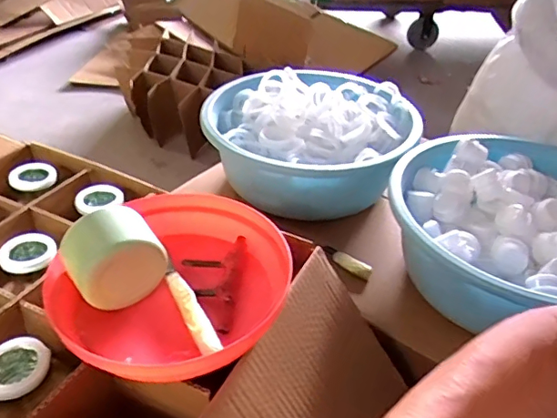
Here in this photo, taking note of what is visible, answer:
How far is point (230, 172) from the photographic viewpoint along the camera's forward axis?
0.872 m

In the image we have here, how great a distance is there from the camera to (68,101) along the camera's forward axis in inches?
78.35

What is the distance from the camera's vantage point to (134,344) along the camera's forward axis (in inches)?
18.98

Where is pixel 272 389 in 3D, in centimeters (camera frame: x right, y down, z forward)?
(-0.6, 17.4, 49.7)

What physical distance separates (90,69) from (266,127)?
5.877 ft

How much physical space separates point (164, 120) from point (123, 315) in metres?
1.279

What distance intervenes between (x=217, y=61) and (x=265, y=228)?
1338 millimetres

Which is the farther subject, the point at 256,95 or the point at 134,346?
the point at 256,95

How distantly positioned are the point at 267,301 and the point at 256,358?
61mm

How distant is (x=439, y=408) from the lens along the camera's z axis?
27.9 centimetres

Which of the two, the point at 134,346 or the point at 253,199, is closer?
the point at 134,346

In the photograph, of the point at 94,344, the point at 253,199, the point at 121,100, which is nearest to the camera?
the point at 94,344

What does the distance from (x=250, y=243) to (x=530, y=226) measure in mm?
408

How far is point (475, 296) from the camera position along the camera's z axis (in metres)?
0.604

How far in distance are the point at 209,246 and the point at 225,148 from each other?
0.260 m

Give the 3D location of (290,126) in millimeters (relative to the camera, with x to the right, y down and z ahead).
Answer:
(22, -152, 939)

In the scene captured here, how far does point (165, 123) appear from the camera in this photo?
1.701 meters

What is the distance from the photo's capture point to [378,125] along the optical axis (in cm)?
96.8

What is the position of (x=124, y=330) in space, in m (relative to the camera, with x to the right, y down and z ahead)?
(-0.148, 0.116, 0.493)

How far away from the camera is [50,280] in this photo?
0.487 m

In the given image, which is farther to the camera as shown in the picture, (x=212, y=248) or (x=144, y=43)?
(x=144, y=43)

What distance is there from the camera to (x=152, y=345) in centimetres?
48.2

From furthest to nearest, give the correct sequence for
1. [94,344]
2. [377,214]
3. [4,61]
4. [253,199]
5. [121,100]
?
[4,61] > [121,100] > [377,214] > [253,199] > [94,344]
